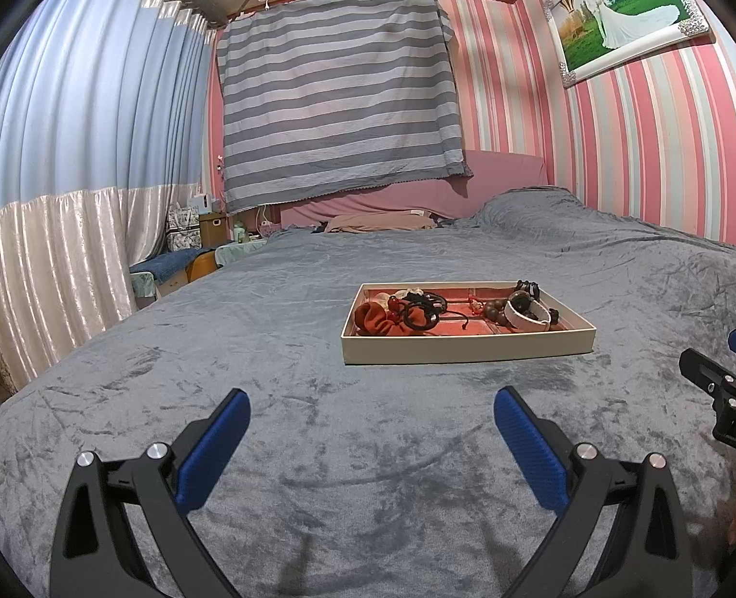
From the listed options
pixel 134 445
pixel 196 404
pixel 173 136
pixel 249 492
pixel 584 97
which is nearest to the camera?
pixel 249 492

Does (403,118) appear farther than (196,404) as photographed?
Yes

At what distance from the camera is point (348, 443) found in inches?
8.74

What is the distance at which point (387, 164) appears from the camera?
73.25 inches

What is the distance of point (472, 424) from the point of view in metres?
0.228

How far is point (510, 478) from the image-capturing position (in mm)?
168

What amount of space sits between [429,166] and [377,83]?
71.2 centimetres

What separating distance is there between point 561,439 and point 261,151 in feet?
7.374

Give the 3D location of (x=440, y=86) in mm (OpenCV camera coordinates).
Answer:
(494, -1468, 1622)

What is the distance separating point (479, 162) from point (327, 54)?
1.371m

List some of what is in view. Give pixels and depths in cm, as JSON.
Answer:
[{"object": "blanket", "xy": [225, 352], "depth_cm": 38.1}]

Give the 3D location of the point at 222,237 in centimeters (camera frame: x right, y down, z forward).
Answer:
(-115.6, -49.3, 213.4)

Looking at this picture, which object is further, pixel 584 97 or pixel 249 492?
pixel 584 97

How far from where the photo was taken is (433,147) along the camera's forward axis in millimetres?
1812

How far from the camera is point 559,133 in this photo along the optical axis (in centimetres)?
155.6

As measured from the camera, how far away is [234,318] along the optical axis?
0.509 m

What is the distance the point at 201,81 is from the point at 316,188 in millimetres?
1518

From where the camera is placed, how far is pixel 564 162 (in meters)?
1.591
